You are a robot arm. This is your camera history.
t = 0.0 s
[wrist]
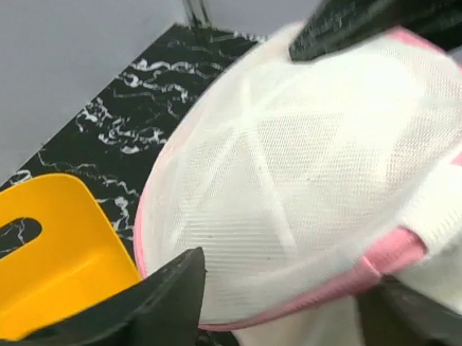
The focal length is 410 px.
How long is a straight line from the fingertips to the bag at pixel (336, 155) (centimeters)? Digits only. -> 4.4
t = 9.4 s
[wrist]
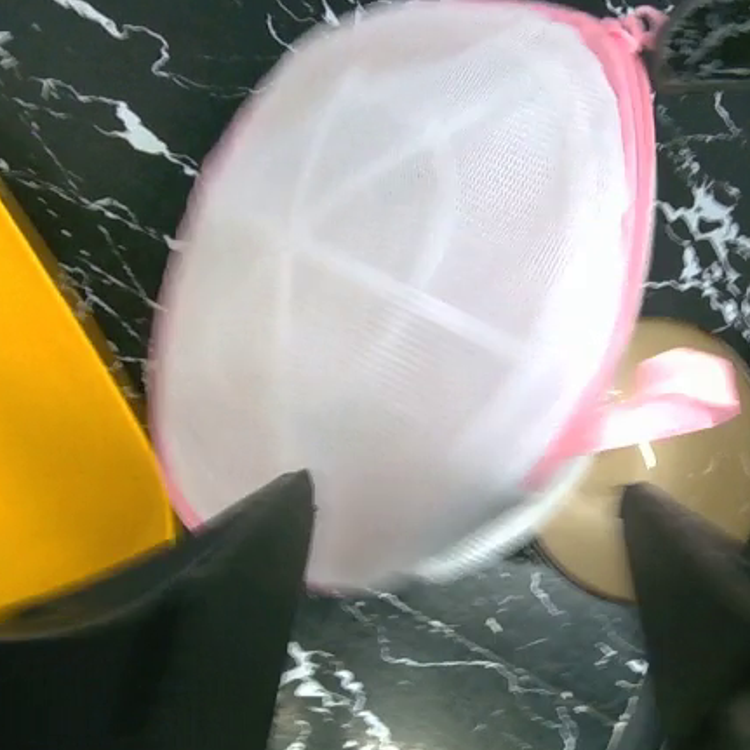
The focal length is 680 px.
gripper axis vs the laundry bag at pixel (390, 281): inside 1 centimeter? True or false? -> false
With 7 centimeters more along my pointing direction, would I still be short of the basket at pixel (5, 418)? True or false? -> true
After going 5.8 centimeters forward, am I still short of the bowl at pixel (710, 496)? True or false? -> true
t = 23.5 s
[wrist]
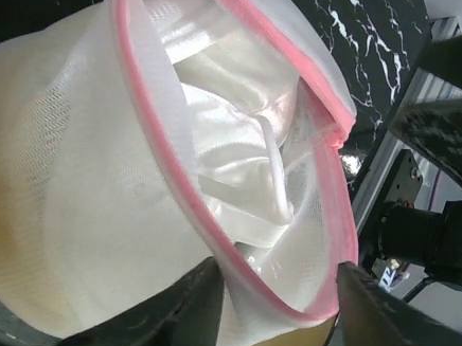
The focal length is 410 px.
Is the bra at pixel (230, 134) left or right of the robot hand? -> left
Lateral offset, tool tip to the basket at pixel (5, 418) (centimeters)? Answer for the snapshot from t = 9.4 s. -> left: 20.2
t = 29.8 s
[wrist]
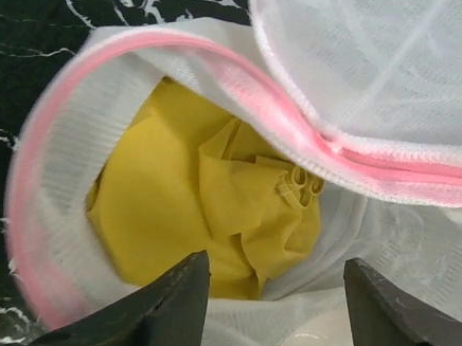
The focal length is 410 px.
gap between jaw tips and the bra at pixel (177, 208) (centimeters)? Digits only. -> 8.3
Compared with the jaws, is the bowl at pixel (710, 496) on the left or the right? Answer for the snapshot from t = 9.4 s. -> right
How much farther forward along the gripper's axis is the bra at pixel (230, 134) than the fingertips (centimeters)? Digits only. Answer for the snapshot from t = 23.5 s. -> 7.8
